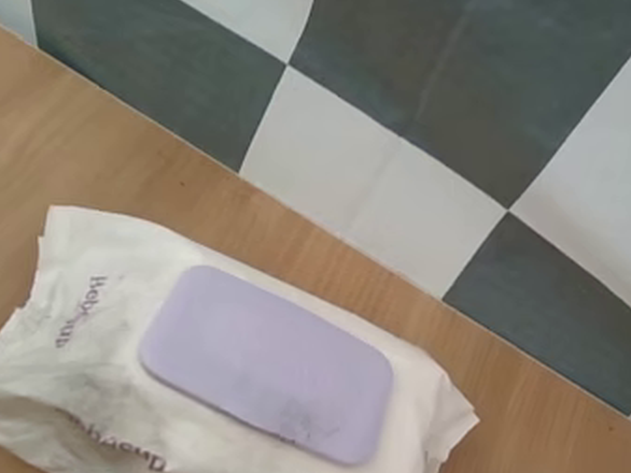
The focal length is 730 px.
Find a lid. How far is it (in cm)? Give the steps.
Position in the image: (267, 361)
Edges: (160, 309), (382, 420)
Size in the image = √((382 - 160)² + (420 - 309)²) = 248 px
Physical size ≈ 11.0 cm
Depth = focal length · physical size / size in the image = 730 · 11.0 / 248 = 32.4 cm
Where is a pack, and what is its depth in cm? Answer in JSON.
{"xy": [83, 419], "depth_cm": 29.0}
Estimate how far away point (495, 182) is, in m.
0.422
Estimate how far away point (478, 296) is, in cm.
48.4
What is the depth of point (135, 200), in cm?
43.0
